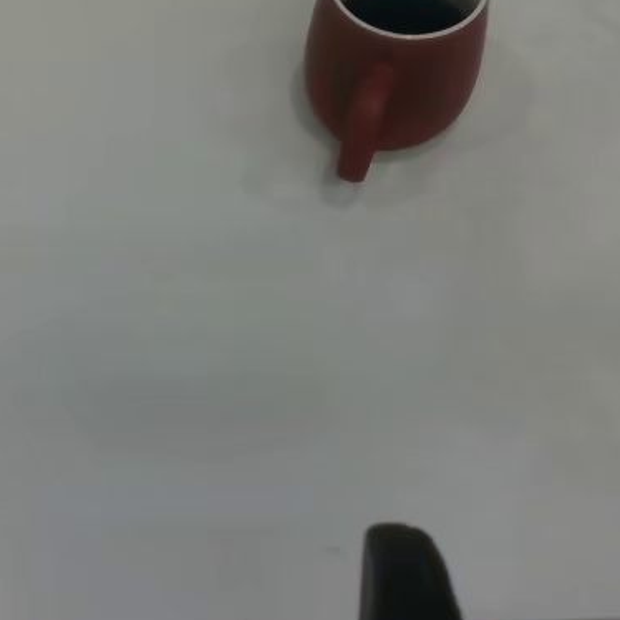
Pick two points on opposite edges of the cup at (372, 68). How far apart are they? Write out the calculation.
Real span ~ 9.4 cm
Edges: (304, 68), (479, 68)
Apparent span = 479 - 304 = 175 px
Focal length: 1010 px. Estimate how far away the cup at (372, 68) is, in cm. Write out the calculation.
Depth = focal length * real span / apparent span = 1010 * 9.4 / 175 = 54.3 cm
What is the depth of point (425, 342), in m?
0.526
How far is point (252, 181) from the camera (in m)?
0.569
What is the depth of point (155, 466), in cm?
49.9
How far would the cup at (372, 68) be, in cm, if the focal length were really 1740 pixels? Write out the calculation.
Depth = focal length * real span / apparent span = 1740 * 9.4 / 175 = 93.5 cm
